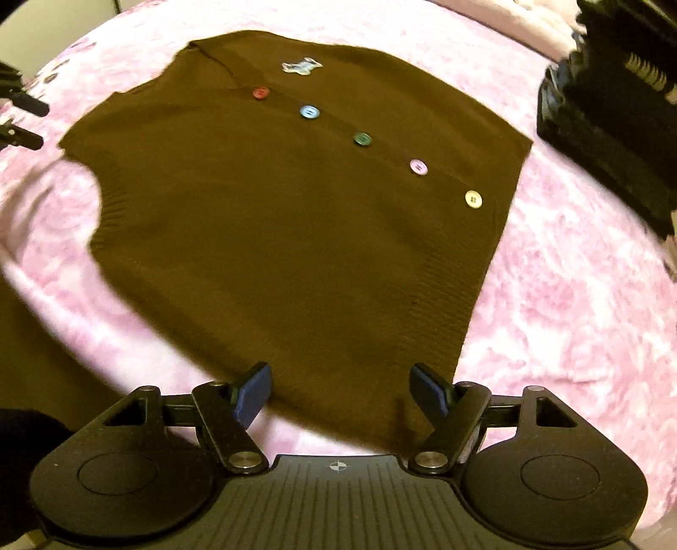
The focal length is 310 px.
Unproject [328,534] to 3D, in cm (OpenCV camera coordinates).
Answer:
(0.0, 3.8, 4.0)

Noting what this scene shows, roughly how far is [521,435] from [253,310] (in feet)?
0.619

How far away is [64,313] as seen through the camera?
196mm

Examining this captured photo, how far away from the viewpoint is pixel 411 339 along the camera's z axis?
0.734ft

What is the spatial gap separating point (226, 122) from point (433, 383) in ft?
1.024

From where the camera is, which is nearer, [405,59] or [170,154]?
[170,154]

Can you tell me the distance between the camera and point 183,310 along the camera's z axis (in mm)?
210

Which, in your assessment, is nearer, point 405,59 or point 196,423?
point 196,423

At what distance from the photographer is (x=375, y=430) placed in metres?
0.199

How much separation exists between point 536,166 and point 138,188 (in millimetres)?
491

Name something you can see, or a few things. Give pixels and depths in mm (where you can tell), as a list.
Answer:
- brown knit vest (275, 220): 244 mm
- pink flowered bedspread (571, 317): 259 mm
- dark sleeve (21, 444)

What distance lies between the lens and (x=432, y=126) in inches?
12.68

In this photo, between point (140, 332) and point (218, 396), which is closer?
point (218, 396)

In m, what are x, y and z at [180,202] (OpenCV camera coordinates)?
(-0.131, -0.083, 0.240)

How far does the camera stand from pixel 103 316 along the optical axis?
20.3cm

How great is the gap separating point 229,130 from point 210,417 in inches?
11.56

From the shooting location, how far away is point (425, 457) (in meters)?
0.059

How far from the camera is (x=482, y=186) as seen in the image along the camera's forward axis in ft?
0.966
